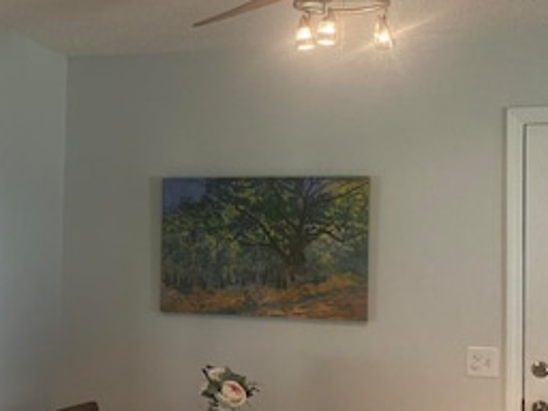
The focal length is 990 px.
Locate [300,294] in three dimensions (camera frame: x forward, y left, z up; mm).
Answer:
(4224, -106, -373)

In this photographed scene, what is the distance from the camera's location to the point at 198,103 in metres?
4.43

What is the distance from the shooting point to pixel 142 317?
14.5 feet

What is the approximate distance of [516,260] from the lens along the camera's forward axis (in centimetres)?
406

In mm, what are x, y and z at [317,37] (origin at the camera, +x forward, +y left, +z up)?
(2824, -116, 466)

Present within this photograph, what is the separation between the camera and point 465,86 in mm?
4181

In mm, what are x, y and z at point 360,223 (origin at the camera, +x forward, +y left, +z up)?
(4193, -348, -76)

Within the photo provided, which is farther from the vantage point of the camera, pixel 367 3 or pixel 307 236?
pixel 307 236

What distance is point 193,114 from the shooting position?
14.6 ft

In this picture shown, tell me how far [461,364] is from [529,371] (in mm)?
253

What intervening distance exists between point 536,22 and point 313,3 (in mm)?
1544

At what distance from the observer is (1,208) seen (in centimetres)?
399

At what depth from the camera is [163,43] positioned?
4331 mm

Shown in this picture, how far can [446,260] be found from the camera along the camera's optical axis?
414cm

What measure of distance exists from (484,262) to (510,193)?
0.94 feet

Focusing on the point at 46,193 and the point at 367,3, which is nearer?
the point at 367,3

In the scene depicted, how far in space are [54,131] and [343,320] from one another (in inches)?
60.7

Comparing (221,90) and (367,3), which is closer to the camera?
(367,3)

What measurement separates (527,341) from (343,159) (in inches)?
40.2

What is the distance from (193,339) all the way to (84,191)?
85 centimetres

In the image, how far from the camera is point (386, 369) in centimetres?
415
